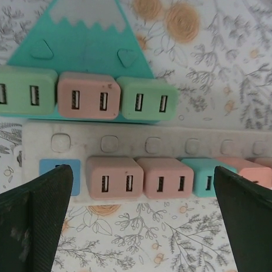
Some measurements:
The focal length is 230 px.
Verify: TCP axis passes within 0.9 inches of the white socket strip at <154, 143>.
Answer: no
Camera-to-white socket strip at <154, 143> range? Round it.
Answer: ~9 inches
